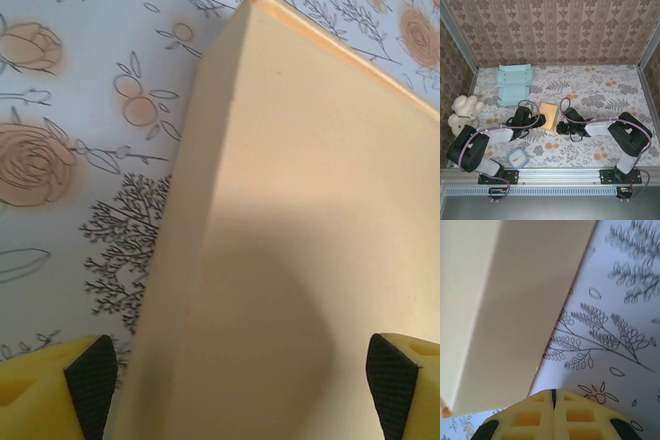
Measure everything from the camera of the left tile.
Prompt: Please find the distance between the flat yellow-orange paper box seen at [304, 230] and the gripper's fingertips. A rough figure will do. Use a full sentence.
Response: Measured from the fingertips, the flat yellow-orange paper box seen at [304, 230] is 4 cm away.

